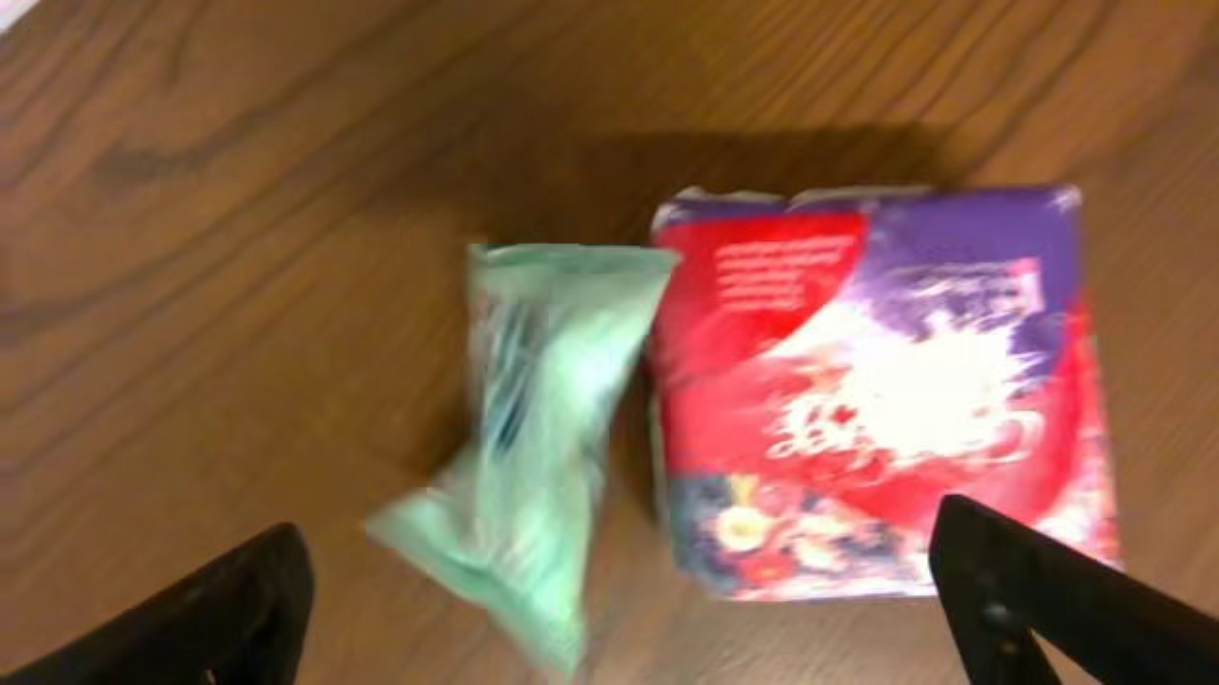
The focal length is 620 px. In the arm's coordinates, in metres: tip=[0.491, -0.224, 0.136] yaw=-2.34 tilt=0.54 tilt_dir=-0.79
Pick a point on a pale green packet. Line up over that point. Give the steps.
Pale green packet: at (536, 429)
Going straight down, the gripper lands at: (601, 472)
Error right in the image ≈ -0.019 m
Error up in the image ≈ 0.018 m
Image right, in the arm's axes = (cos(yaw), sin(yaw)) = (cos(-2.34), sin(-2.34)) = (-0.696, -0.718)
Image up, in the arm's axes = (-sin(yaw), cos(yaw)) = (0.718, -0.696)
Move = error right × image right + error up × image up = -0.019 × (-0.696, -0.718) + 0.018 × (0.718, -0.696) = (0.026, 0.001) m
Goal = tip + move = (0.491, -0.224) + (0.026, 0.001) = (0.517, -0.223) m
Length of the move = √(0.026² + 0.001²) = 0.026 m
Lined up before the move (within 0.02 m)? 0.026 ≥ 0.02, so no
